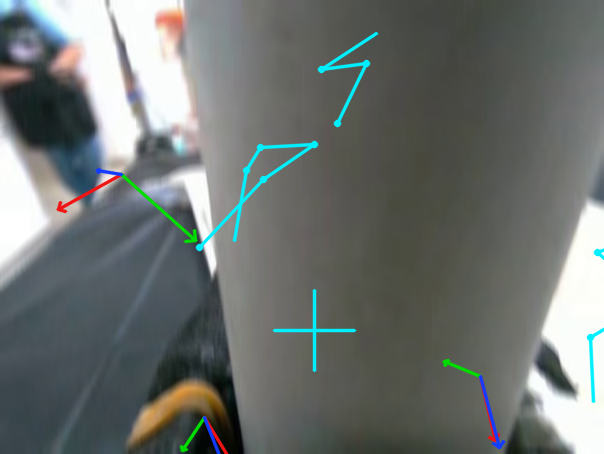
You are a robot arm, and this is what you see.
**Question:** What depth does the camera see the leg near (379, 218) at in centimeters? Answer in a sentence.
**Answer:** The camera sees the leg near (379, 218) at a depth of 4.5 centimetres.

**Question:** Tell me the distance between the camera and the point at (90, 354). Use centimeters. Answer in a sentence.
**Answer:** From the lens, the point at (90, 354) is about 24.7 centimetres away.

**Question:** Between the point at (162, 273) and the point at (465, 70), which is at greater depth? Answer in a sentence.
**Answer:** Of the point at (162, 273) and the point at (465, 70), the more remote from the camera is the point at (162, 273).

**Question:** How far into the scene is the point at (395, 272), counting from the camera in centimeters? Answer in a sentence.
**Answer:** The distance from the camera to the point at (395, 272) is 4.8 centimetres.

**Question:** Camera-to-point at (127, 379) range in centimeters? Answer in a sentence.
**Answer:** The z-distance from the camera to the point at (127, 379) is 22.6 centimetres.

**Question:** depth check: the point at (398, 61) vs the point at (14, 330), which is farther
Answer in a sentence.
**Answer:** As for the point at (398, 61) and the point at (14, 330), the farther away is the point at (14, 330).

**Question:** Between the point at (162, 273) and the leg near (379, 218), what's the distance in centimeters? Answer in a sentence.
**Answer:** The real-world distance between the point at (162, 273) and the leg near (379, 218) is approximately 31.0 centimetres.

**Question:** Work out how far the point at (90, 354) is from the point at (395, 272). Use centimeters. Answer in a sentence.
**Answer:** The point at (395, 272) lies at a distance from the point at (90, 354) of about 25.8 centimetres.

